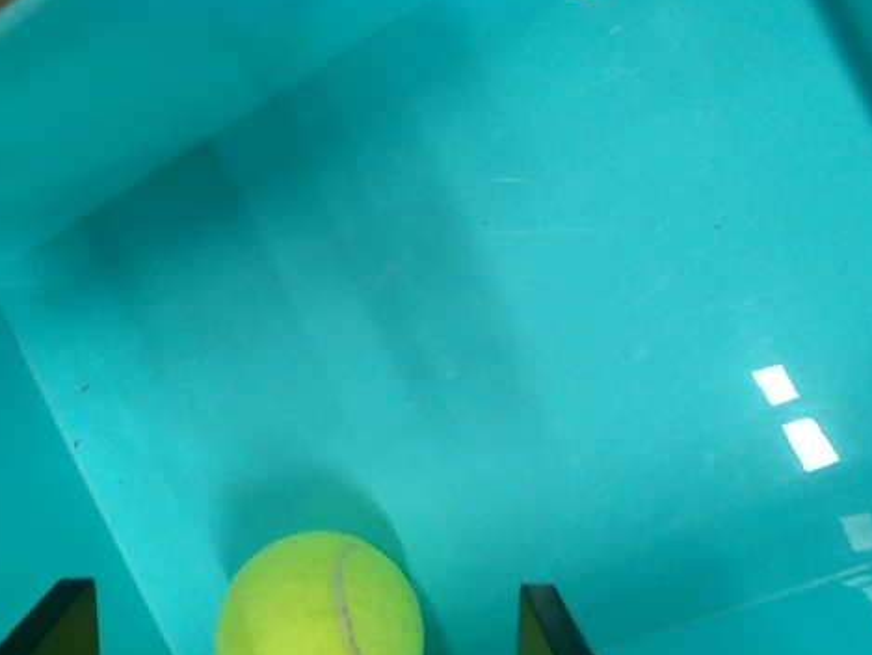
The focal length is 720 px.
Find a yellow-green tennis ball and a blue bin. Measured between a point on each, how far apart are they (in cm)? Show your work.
Yellow-green tennis ball: at (322, 642), depth ≈ 20.4 cm
Blue bin: at (543, 261), depth ≈ 22.3 cm
Difference across the image ≈ 13.0 cm
Depth difference = 22.3 − 20.4 = 1.9 cm
Total distance = √(difference across the image² + depth difference²) = √(13.0² + 1.9²) = 13.1 cm
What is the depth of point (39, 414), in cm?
27.5
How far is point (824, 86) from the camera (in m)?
0.197
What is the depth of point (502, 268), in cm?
22.7
